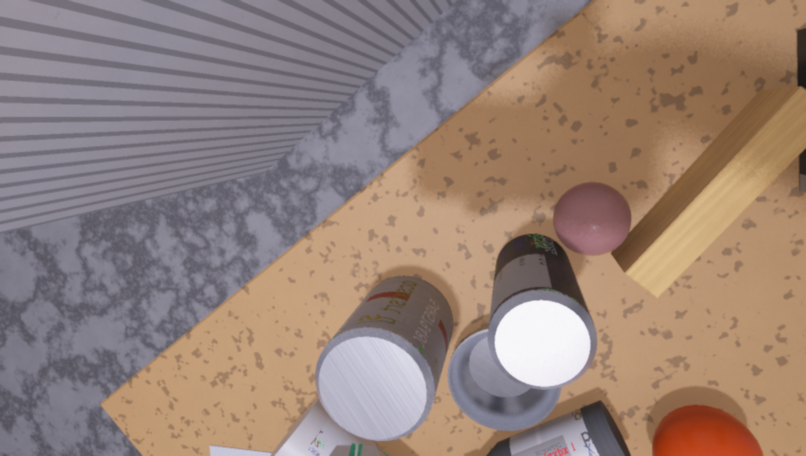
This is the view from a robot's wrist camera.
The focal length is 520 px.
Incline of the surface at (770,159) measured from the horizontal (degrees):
0 deg
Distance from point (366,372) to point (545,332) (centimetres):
11.0 centimeters
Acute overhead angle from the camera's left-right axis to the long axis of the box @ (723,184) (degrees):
54 deg
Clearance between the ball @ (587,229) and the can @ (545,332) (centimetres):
0.4 centimeters
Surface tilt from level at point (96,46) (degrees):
90 deg
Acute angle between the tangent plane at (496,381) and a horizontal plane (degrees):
0 deg
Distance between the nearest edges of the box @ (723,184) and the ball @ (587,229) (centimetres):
0.7 centimeters
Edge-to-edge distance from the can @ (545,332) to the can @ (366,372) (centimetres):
4.2 centimeters
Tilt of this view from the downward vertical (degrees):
17 deg
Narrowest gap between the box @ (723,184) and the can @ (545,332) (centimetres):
2.9 centimeters
